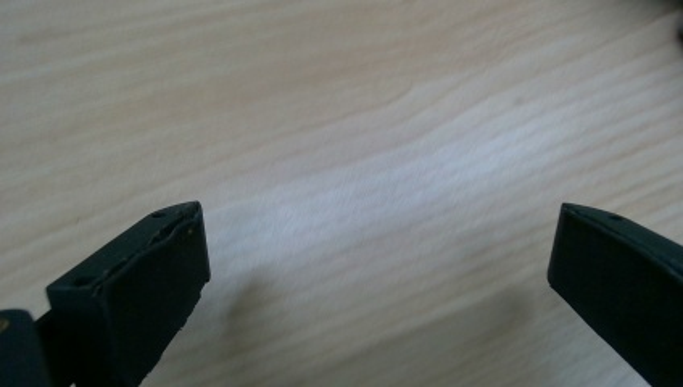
Give the depth of the spot at (658, 91) relative to the camera.
=> 13.1 centimetres
distance from camera to the spot at (546, 158)?
=> 12.0 centimetres
What is the depth value of the spot at (347, 316)?
=> 10.1 centimetres
What's the range from the camera to the spot at (58, 147)?
=> 13.2 centimetres
